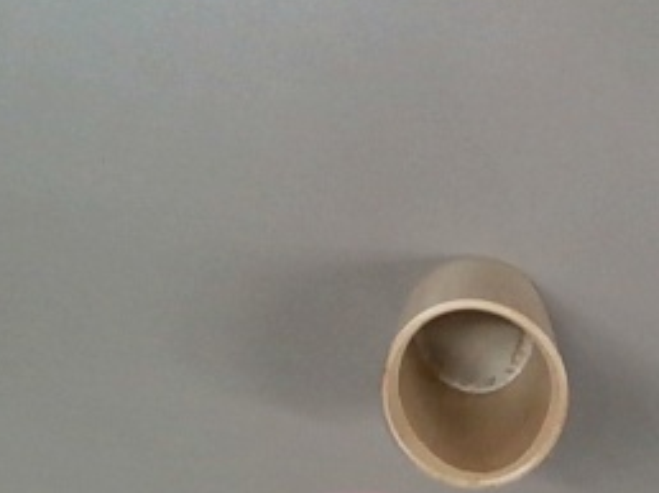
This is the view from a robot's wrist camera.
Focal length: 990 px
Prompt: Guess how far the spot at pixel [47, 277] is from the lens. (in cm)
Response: About 56.9 centimeters.

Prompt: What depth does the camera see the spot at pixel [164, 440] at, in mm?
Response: I'd estimate 574 millimeters.

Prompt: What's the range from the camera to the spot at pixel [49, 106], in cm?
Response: I'd say 55.5 centimeters.

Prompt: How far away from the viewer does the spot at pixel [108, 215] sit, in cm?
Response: Its depth is about 55.9 centimeters.

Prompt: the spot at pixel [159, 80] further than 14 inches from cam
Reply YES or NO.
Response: YES

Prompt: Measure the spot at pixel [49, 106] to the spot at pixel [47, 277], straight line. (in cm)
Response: They're about 9.3 centimeters apart.

